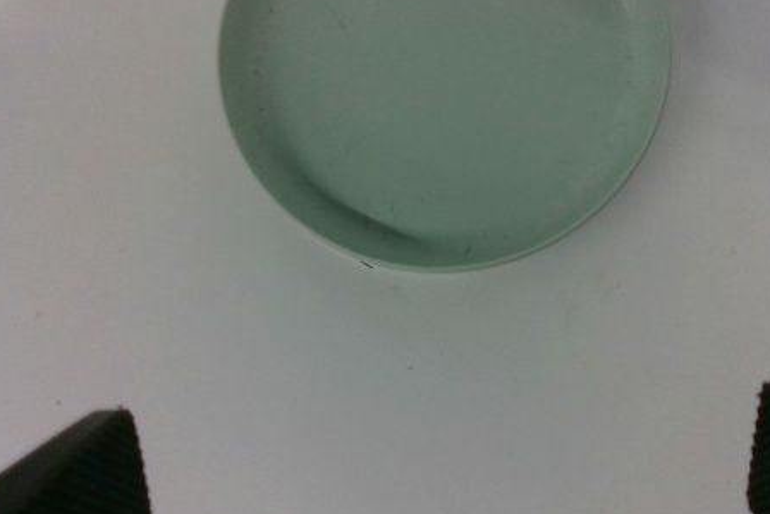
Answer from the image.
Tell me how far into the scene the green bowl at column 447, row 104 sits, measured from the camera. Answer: 327 mm.
